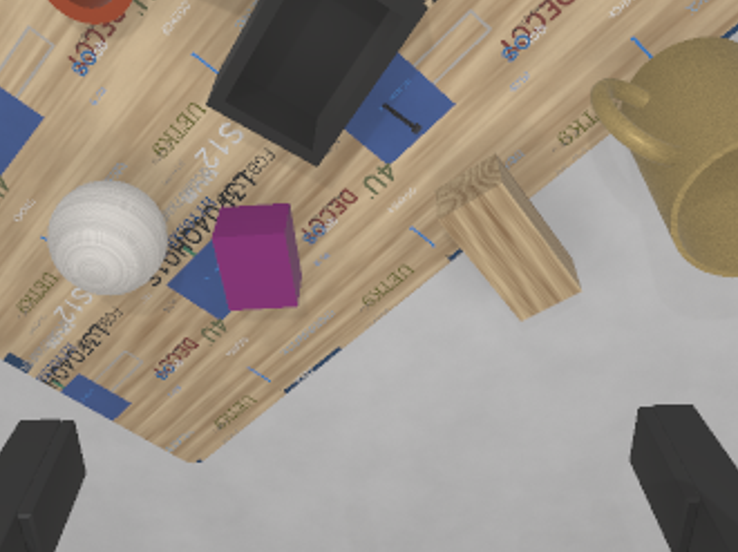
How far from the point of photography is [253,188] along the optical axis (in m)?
0.50

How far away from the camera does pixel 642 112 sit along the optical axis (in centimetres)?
42.9

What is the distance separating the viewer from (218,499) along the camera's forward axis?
68.0 cm

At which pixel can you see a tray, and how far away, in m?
(316, 41), 0.439 m

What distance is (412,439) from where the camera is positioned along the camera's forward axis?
632mm

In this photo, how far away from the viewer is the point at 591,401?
1.981ft

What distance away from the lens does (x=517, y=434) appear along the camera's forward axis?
62.7 cm

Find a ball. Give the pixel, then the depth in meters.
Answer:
(108,238), 0.449 meters

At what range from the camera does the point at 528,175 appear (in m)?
0.49

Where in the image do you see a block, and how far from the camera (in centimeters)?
(506, 238), 47.7 centimeters
